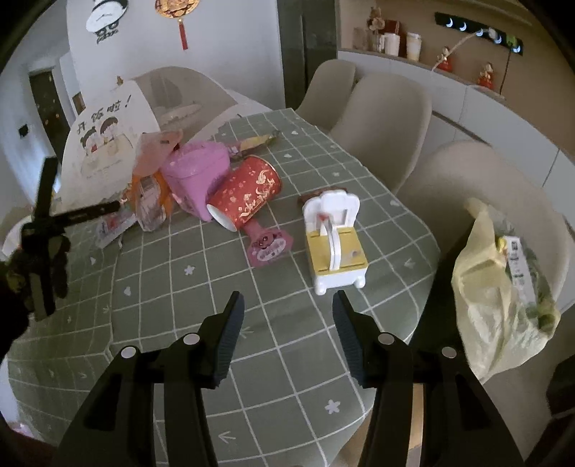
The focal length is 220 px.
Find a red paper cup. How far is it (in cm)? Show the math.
Pixel: (246, 188)
Edge pixels: (227, 175), (259, 209)
Apparent size = sqrt((259 - 227)^2 + (209 - 175)^2) = 47 px
Real size: about 5.8 cm
Distance = focal length * real size / apparent size = 220 * 5.8 / 47 = 27.1 cm
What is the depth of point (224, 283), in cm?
23.8
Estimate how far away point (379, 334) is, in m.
0.079
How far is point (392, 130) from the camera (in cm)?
71.4
